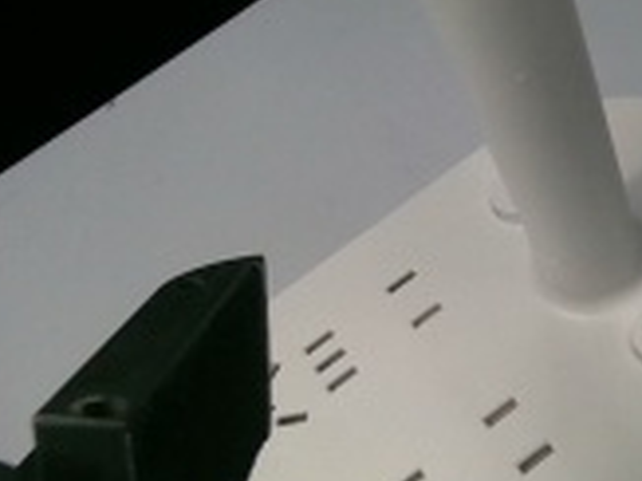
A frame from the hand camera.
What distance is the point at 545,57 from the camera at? 5 in, roughly.
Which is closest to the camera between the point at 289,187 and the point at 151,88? I'd say the point at 289,187.
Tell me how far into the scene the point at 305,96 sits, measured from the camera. Estimated at 12 in.
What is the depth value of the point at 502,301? The depth is 8 in.
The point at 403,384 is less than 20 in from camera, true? yes
